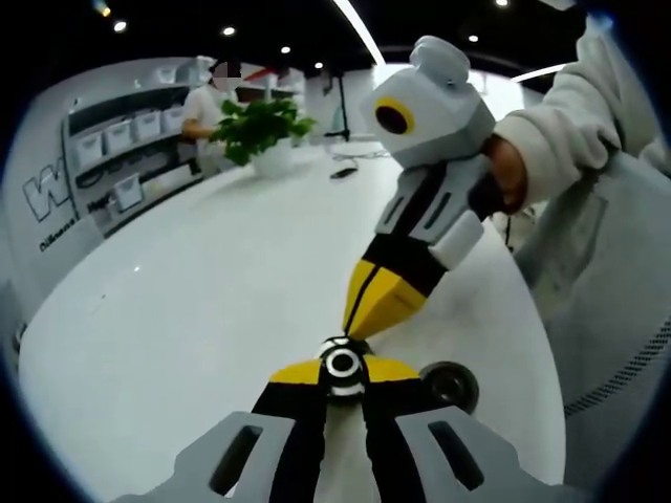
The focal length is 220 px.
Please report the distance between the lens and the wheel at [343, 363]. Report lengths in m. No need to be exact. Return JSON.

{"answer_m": 0.12}

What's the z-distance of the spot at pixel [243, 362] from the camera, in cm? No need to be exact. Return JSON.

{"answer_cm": 14}

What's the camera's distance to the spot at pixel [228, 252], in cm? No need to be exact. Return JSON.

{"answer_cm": 29}

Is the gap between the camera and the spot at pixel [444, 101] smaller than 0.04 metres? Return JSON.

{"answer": false}

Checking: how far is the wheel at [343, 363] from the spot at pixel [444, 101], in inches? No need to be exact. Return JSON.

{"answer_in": 6}

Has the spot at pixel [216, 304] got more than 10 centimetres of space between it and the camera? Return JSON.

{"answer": true}

